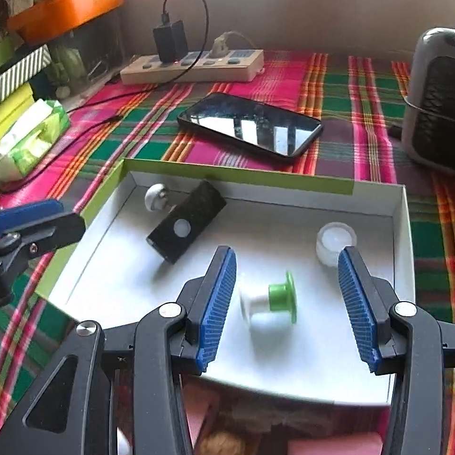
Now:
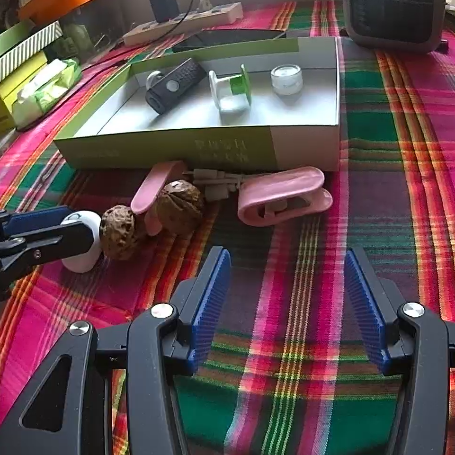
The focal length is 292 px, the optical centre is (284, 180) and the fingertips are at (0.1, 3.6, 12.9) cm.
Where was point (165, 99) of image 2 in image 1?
[172, 247]
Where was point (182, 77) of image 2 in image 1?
[195, 215]
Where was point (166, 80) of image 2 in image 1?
[173, 217]
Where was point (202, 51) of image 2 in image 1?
[220, 169]
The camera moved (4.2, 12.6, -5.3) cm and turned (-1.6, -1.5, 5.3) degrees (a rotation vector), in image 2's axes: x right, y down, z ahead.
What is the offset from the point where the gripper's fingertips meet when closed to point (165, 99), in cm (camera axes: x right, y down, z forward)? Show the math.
In image 1: (172, 247)
Lens distortion: too large to triangulate
Estimated depth ~ 24.7 cm
Right of the camera ~ -11.0 cm
Down from the camera ~ -7.5 cm
From the fingertips = (right, down, depth) - fingertips = (-11.0, -7.5, 24.7) - (0.1, 3.6, 12.9) = (-11.1, -11.1, 11.8) cm
Between the fingers? no
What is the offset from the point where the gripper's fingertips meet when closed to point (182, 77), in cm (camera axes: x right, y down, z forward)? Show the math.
In image 1: (195, 215)
Lens distortion: too large to triangulate
Estimated depth ~ 26.2 cm
Right of the camera ~ -10.0 cm
Down from the camera ~ -10.1 cm
From the fingertips = (right, down, depth) - fingertips = (-10.0, -10.1, 26.2) - (0.1, 3.6, 12.9) = (-10.1, -13.7, 13.3) cm
Between the fingers? no
